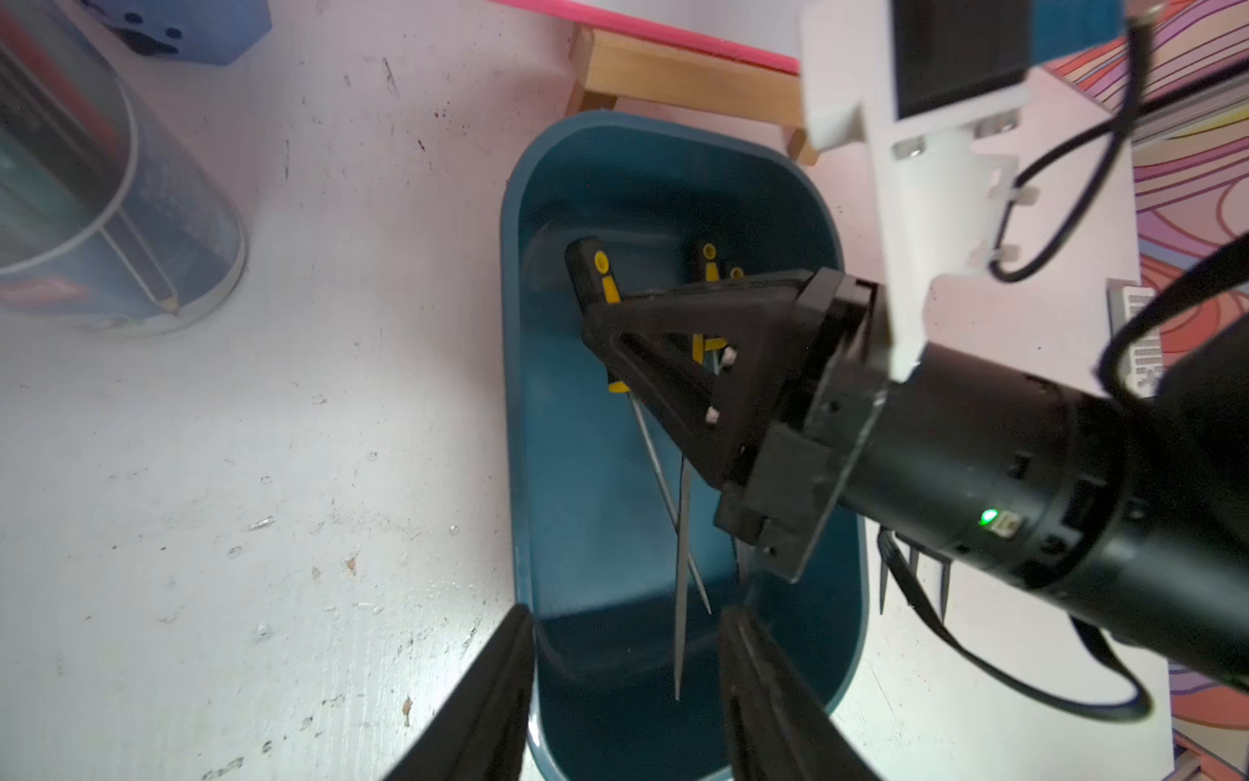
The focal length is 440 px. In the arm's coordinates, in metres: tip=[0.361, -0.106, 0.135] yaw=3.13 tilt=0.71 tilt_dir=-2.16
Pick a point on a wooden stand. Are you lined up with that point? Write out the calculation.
Wooden stand: at (622, 66)
Going straight down, the gripper lands at: (517, 526)
Offset right in the picture ≈ 0.027 m
Offset up in the picture ≈ 0.181 m
Picture right, in the arm's axes = (cos(yaw), sin(yaw)) = (cos(3.13), sin(3.13)) = (-1.000, 0.012)
Picture up, in the arm's axes = (-sin(yaw), cos(yaw)) = (-0.012, -1.000)
Move = offset right × picture right + offset up × picture up = 0.027 × (-1.000, 0.012) + 0.181 × (-0.012, -1.000) = (-0.029, -0.181) m
Target = tip + move = (0.361, -0.106) + (-0.029, -0.181) = (0.332, -0.287) m
Distance to move = √((-0.029)² + (-0.181)²) = 0.183 m
Lined up (within 0.02 m)? 0.183 ≥ 0.02, so no
